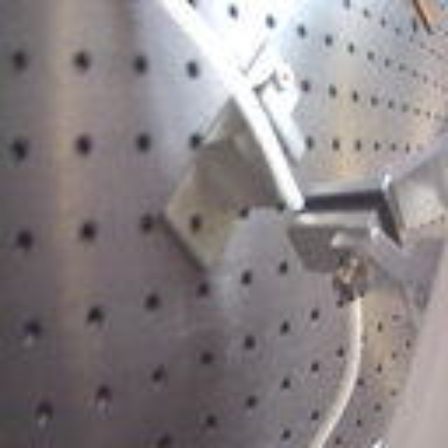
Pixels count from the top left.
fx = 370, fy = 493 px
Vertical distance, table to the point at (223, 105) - 0.0 centimeters
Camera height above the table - 13.6 centimeters
